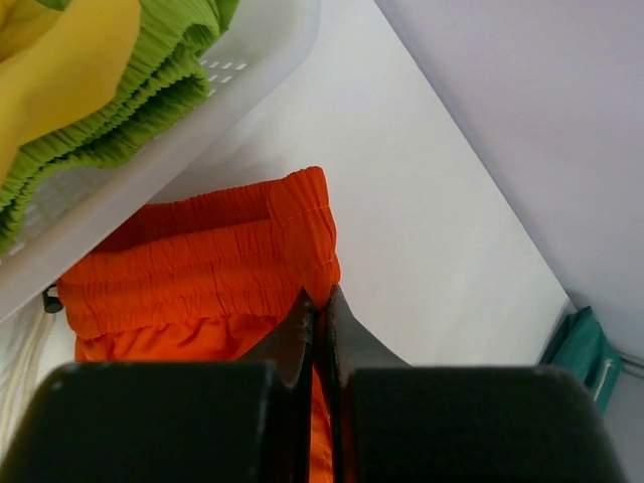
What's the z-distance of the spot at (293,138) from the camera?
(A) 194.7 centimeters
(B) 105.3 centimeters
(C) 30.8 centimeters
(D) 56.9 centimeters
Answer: C
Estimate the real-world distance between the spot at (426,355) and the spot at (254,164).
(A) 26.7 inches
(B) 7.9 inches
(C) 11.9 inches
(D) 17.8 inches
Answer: C
